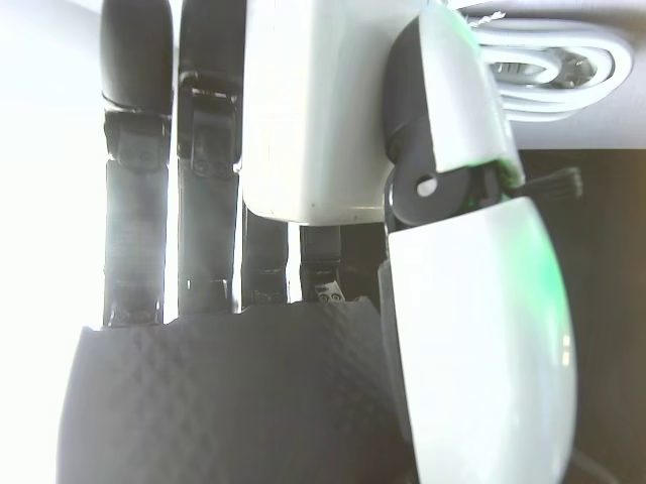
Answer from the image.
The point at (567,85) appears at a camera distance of 19 cm.
